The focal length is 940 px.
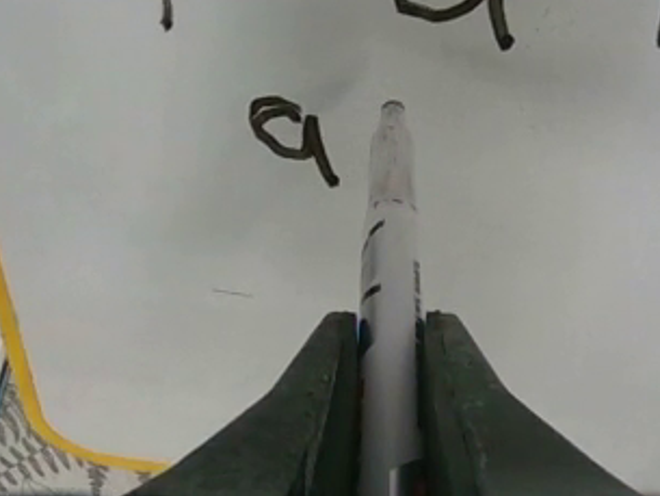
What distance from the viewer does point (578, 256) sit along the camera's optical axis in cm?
23.6

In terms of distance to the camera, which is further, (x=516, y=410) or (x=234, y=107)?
(x=234, y=107)

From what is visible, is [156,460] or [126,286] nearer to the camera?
[126,286]

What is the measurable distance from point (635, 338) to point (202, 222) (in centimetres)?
12.3

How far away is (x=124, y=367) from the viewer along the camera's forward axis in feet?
0.975

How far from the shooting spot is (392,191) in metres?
0.161

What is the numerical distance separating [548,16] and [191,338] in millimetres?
149

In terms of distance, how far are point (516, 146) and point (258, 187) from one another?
6.4 centimetres

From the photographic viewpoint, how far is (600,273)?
0.785 ft

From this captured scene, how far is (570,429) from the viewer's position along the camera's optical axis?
0.293 metres

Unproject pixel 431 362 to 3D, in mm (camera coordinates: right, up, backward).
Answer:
(13, -15, -120)

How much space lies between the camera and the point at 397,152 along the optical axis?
0.557 feet

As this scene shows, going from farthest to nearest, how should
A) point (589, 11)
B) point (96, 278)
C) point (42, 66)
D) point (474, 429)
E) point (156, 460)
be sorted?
1. point (156, 460)
2. point (96, 278)
3. point (42, 66)
4. point (589, 11)
5. point (474, 429)

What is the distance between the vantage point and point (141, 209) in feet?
0.804

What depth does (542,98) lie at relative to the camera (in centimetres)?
20.2

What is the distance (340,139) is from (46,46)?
68 mm

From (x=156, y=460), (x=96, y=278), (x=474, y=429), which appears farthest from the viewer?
(x=156, y=460)

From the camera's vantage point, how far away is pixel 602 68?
0.194 meters

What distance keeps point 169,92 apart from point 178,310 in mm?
79

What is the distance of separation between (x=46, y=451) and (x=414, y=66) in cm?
23.8

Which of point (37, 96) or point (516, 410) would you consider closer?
point (516, 410)

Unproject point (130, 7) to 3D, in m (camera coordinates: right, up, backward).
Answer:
(-0.042, 0.051, -0.199)

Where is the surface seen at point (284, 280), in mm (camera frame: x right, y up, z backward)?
(-12, -9, -258)
